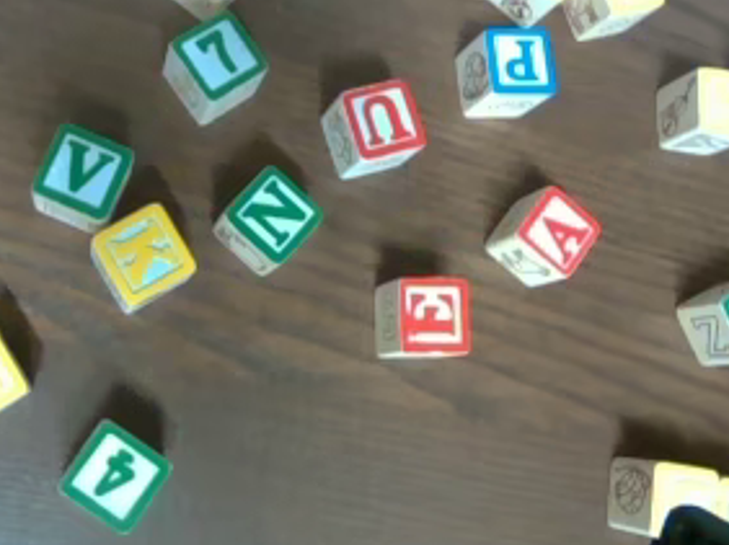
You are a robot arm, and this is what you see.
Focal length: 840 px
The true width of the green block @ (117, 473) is 0.03 m.
